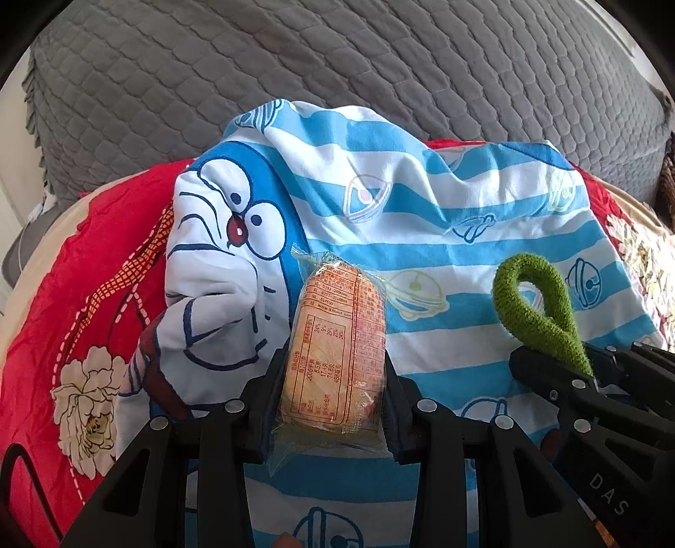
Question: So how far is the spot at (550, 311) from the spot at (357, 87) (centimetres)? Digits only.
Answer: 36.7

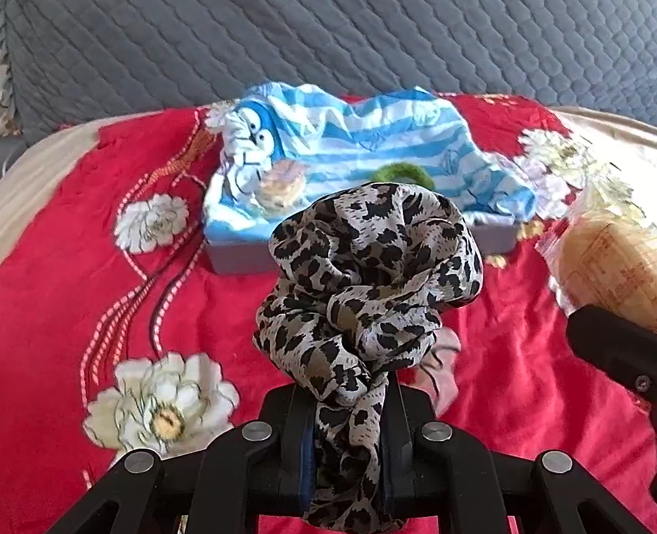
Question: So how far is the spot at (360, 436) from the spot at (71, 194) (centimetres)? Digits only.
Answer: 49.8

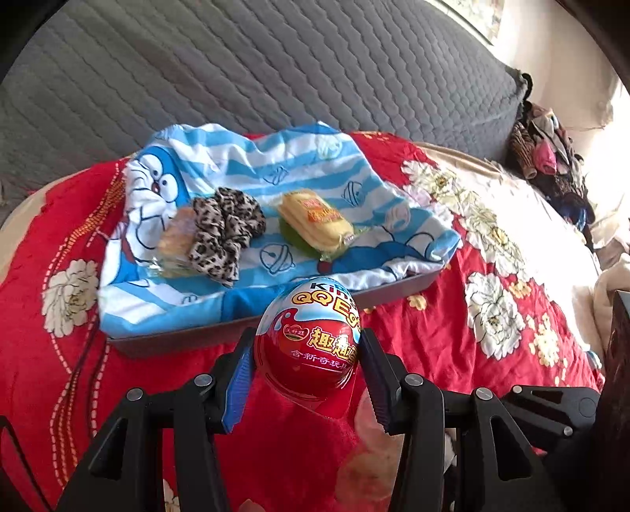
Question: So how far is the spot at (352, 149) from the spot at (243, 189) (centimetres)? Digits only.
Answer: 15.8

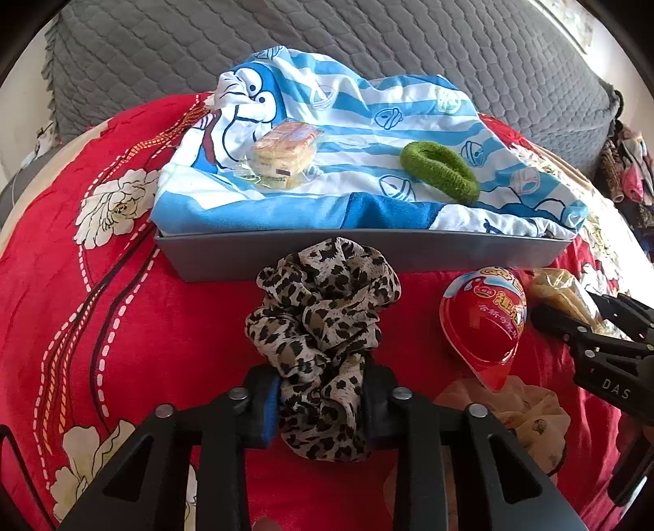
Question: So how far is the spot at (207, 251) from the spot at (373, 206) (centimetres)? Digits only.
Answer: 8.4

